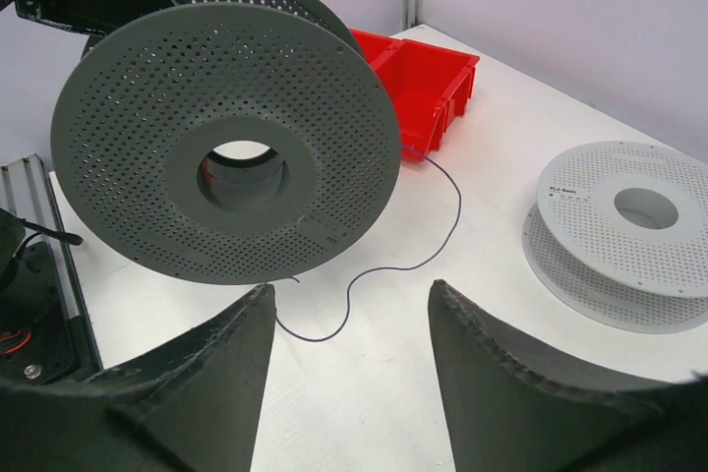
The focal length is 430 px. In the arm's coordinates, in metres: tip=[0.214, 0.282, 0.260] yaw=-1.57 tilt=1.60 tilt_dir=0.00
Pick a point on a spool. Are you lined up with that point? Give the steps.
Spool: pixel (648, 230)
Spot straight below the gripper: (380, 466)
Offset right in the image: about 0.252 m
Offset up in the image: about 0.172 m
Image right, in the arm's axes = (cos(yaw), sin(yaw)) = (cos(-1.57), sin(-1.57)) = (0.001, -1.000)
Image up, in the arm's axes = (-sin(yaw), cos(yaw)) = (1.000, 0.001)
Move = offset right * image right + offset up * image up = 0.252 * (0.001, -1.000) + 0.172 * (1.000, 0.001) = (0.172, -0.252) m
Target = tip + move = (0.214, 0.282) + (0.172, -0.252) = (0.386, 0.030) m
Distance to move = sqrt(0.172^2 + (-0.252)^2) = 0.305 m
Lined up (within 0.02 m)? 0.305 >= 0.02, so no
